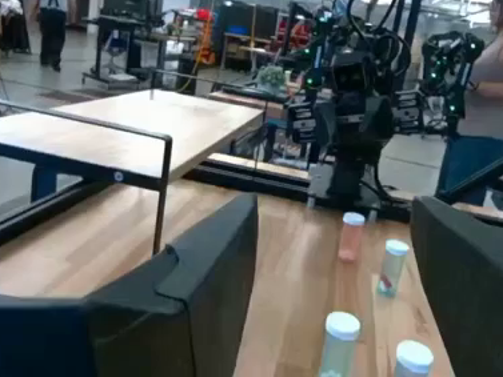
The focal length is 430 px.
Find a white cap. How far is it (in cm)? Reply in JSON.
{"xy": [343, 324], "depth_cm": 33.4}
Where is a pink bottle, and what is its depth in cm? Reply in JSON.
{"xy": [351, 221], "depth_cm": 55.2}
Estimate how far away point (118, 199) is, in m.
0.63
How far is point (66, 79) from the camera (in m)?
4.25
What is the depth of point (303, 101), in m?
0.62
